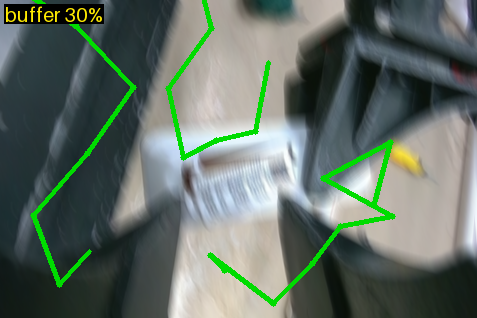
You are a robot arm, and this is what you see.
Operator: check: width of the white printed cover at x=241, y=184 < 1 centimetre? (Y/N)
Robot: N
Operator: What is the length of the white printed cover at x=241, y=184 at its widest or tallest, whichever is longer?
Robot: About 6 centimetres.
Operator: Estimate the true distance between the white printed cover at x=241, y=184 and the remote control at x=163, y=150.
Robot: Close to 4 centimetres.
